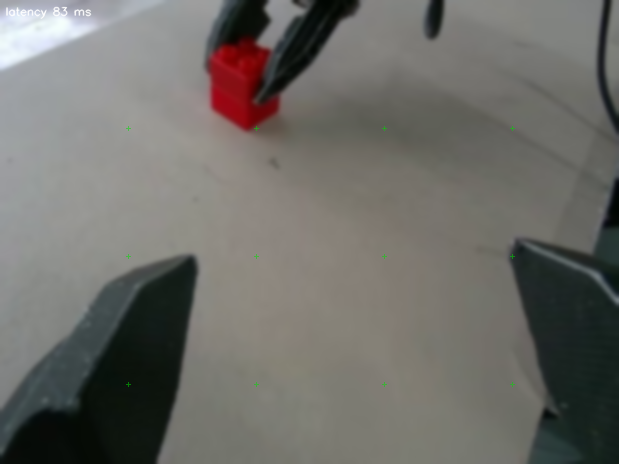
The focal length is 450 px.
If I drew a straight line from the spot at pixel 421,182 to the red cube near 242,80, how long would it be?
115 mm.

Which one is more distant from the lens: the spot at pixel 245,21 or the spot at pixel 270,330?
The spot at pixel 245,21.

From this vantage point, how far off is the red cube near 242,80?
249 mm.

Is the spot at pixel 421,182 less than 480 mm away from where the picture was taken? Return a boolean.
True

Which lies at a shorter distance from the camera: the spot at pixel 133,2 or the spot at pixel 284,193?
The spot at pixel 284,193.

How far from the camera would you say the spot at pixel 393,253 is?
221 mm.

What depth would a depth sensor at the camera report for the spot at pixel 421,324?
197 mm.

